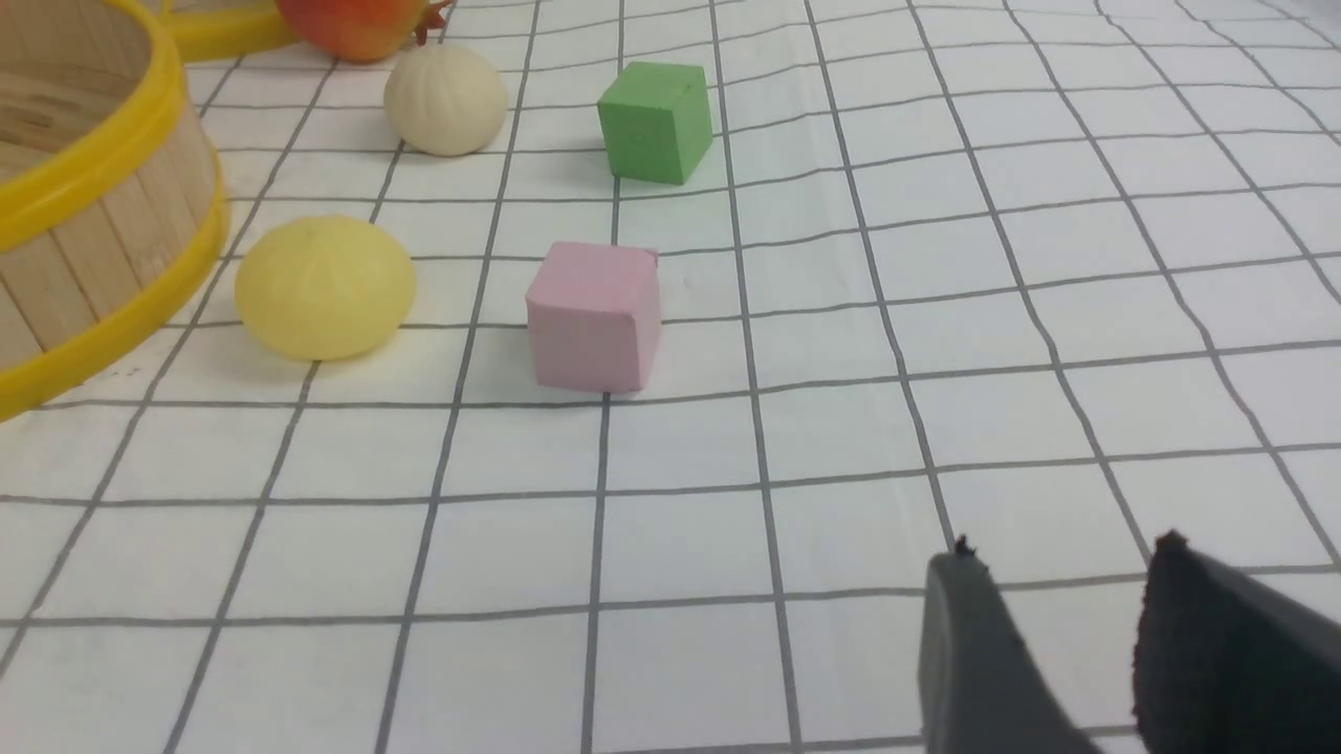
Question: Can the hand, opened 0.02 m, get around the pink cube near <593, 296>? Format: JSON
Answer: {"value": false}

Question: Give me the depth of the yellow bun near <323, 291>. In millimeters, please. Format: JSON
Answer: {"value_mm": 293}

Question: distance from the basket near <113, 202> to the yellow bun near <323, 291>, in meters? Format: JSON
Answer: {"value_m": 0.072}

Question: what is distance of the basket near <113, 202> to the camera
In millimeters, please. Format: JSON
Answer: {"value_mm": 296}

